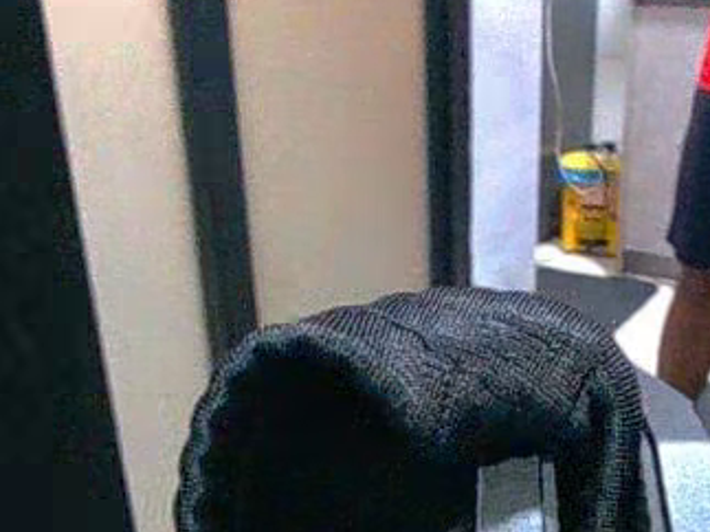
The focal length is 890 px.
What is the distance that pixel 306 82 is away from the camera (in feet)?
3.029

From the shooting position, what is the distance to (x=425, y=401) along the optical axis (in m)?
0.080

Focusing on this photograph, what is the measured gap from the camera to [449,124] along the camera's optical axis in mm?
1090

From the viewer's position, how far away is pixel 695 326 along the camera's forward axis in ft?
4.268

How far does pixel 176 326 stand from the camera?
2.836 feet

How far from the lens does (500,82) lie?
1153mm

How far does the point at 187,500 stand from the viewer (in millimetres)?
85

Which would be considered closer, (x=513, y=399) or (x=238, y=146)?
(x=513, y=399)

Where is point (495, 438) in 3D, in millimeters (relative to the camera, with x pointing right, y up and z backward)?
(13, -16, -81)

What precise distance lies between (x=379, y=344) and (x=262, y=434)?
0.046 ft

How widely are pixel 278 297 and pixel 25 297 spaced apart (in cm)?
56.1

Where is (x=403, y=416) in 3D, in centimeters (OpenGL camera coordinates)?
(0.4, -1.3, -8.0)

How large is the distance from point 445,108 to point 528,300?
1008mm

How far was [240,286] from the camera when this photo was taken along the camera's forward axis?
2.966ft

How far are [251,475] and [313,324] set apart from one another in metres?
0.016

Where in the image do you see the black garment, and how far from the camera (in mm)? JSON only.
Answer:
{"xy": [348, 447], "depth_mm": 88}
